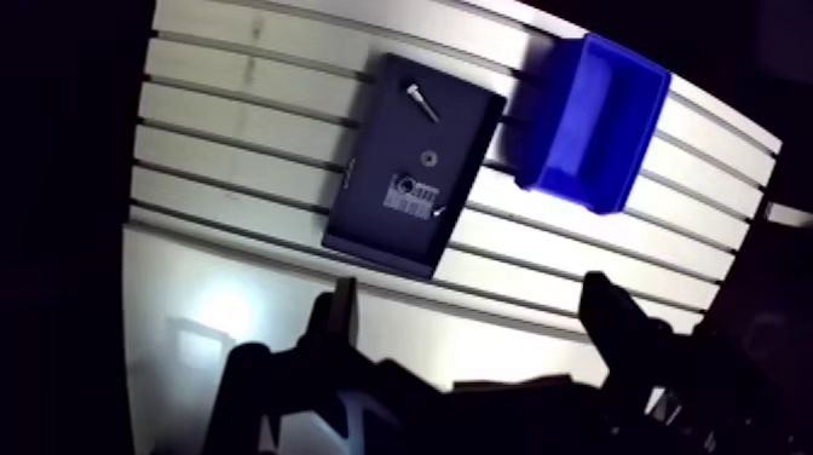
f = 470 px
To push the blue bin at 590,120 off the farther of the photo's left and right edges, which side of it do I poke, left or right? right
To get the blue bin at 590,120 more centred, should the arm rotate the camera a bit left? no
